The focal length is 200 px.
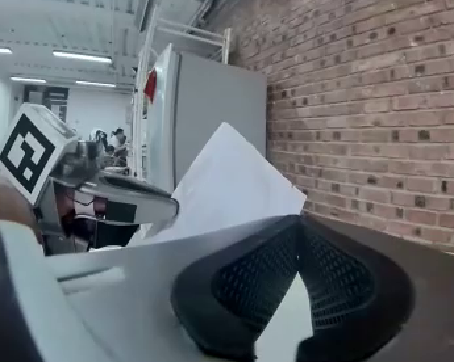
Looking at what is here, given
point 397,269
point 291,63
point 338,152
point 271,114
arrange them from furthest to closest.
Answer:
point 271,114
point 291,63
point 338,152
point 397,269

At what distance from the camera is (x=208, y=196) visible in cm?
25.6

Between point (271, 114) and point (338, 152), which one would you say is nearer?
point (338, 152)

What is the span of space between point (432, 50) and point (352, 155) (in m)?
0.51

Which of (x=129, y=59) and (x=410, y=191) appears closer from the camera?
(x=410, y=191)

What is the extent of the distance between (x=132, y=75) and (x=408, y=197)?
5.47 meters

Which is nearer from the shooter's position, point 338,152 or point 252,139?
point 338,152

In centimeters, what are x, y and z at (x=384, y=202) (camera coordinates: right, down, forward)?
(56.8, 11.8, 60.1)

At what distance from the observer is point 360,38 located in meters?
0.53

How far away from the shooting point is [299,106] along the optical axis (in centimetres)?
91.1

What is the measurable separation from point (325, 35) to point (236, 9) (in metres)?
1.17

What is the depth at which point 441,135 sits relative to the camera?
1.210 ft

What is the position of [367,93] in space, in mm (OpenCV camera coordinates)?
(522, -319, 570)

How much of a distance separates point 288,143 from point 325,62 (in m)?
0.47

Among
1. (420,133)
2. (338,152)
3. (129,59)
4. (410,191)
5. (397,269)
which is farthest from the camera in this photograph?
(129,59)

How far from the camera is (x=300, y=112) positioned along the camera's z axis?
907mm

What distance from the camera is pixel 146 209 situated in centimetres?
23.0

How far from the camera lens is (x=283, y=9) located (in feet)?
2.91

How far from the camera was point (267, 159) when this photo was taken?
1.21 m

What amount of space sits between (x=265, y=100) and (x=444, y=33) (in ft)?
3.01

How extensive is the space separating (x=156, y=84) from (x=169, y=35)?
0.70m

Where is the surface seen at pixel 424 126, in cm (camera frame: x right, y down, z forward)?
(62.3, -14.2, 41.3)

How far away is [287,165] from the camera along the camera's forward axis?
1059 mm
